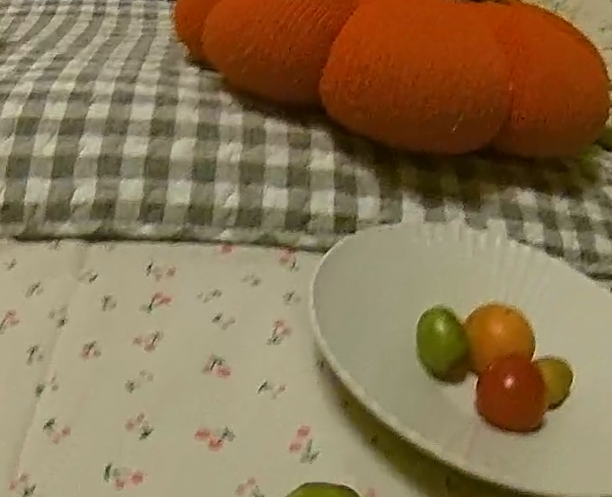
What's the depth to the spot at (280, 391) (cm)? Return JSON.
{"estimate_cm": 32.2}
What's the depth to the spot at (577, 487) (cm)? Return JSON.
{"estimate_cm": 25.3}
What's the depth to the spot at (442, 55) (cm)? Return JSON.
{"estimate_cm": 42.8}
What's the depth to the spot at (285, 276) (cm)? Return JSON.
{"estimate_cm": 41.2}
